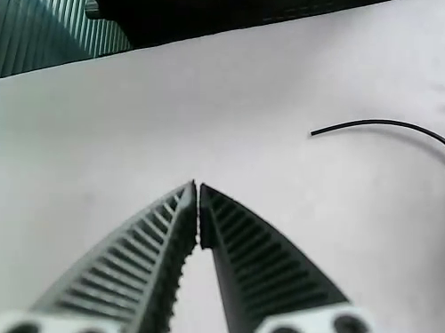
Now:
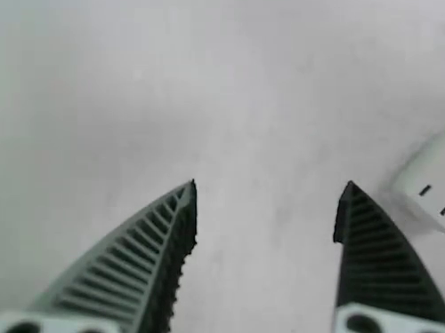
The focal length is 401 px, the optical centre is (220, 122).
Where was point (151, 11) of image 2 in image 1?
hidden
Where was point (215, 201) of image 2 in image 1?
out of view
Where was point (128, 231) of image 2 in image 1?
on the gripper
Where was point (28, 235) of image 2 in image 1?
out of view
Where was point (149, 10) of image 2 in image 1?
hidden
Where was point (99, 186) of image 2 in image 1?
out of view
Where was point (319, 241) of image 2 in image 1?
out of view
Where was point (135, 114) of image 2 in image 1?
out of view
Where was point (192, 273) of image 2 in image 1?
out of view
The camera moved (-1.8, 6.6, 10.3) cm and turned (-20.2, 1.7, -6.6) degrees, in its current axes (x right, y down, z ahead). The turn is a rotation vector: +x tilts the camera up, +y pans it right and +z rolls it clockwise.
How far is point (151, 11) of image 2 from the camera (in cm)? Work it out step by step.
In image 1: hidden, so can't triangulate
Depth by eye ≈ 23.6 cm
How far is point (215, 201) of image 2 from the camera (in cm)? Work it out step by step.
In image 1: out of view, so can't triangulate
Depth by eye ≈ 21.7 cm
